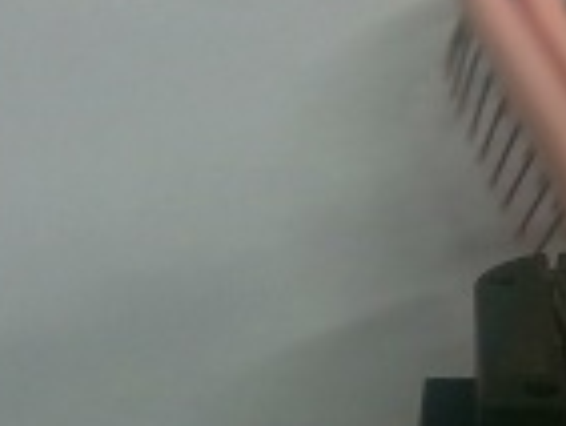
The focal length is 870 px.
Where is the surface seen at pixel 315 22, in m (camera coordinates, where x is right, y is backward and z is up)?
(0.007, -0.177, 0.037)

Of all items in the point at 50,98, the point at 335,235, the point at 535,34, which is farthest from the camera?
the point at 50,98

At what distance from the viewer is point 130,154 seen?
172mm

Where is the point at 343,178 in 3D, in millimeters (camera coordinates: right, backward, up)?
(11, -160, 6)

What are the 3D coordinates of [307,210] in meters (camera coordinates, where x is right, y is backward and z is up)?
(0.005, -0.159, 0.000)

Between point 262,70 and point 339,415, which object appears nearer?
point 339,415

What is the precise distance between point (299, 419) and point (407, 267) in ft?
0.104

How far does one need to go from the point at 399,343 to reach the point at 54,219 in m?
0.068

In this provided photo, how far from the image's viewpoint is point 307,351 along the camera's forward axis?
14.7 centimetres

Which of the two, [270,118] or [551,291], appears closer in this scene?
[551,291]

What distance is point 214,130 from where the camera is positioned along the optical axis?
0.560 ft

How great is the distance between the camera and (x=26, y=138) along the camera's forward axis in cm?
17.9

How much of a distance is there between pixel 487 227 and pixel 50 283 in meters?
0.077

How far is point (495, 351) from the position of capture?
84 mm

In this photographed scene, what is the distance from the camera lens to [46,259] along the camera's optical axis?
0.546 ft

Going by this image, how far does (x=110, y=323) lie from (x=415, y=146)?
0.062 metres

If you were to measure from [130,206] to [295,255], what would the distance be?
32mm

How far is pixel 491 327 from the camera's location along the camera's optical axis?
88 mm

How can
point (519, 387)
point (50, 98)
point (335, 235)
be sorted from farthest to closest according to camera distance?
1. point (50, 98)
2. point (335, 235)
3. point (519, 387)

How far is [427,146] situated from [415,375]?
0.043m

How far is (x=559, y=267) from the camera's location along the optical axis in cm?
10.1

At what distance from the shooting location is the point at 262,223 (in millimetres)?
160

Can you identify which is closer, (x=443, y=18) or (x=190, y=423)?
(x=190, y=423)
